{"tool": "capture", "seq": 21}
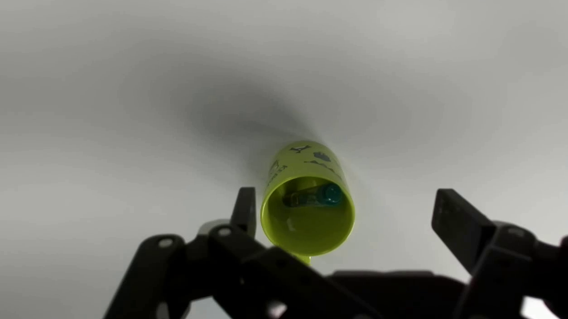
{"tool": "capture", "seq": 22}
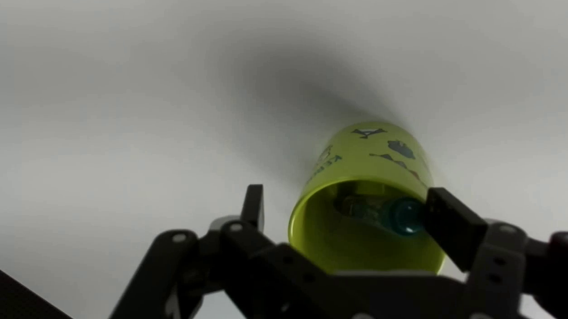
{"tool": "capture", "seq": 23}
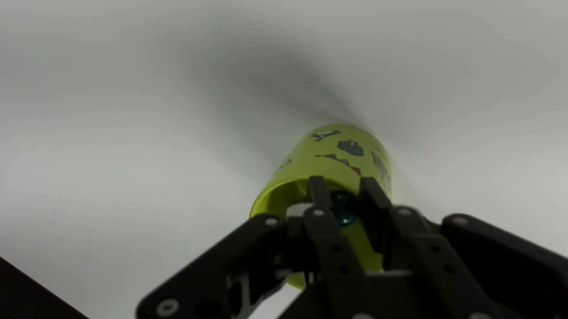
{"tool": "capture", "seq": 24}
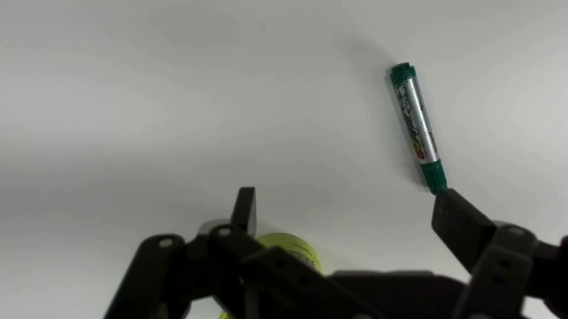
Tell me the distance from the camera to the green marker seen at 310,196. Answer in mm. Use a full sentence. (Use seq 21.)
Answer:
The estimated depth of the green marker seen at 310,196 from the camera is 301 millimeters.
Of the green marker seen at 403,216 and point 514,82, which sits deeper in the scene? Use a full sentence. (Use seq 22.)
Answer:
Looking at the green marker seen at 403,216 and point 514,82, the one further back is point 514,82.
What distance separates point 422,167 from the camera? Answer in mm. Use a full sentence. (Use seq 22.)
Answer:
Seen from the camera, point 422,167 lies at a depth of 203 millimeters.
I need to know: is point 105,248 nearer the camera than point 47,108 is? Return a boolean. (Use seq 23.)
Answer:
False
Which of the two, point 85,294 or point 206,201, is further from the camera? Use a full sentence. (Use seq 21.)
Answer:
Seen from the camera, of point 85,294 and point 206,201 the further one is point 85,294.
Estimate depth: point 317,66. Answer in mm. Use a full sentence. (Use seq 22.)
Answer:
The range from the camera to point 317,66 is 244 millimeters.
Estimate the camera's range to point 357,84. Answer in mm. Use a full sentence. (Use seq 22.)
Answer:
From where the picture was taken, point 357,84 is about 242 millimeters away.
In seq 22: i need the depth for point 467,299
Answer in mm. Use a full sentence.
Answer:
Point 467,299 appears at a camera distance of 76 millimeters.
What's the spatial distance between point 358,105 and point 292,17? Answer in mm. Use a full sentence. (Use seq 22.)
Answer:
The distance of point 358,105 from point 292,17 is about 79 millimeters.
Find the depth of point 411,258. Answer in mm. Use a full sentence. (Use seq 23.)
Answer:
Point 411,258 is at a depth of 100 millimeters.
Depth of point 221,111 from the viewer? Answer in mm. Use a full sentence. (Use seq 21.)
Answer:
Relative to the camera, point 221,111 sits at a depth of 362 millimeters.
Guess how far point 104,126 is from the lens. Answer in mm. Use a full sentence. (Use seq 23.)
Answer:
The range from the camera to point 104,126 is 336 millimeters.
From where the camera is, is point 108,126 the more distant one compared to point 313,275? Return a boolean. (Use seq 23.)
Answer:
True
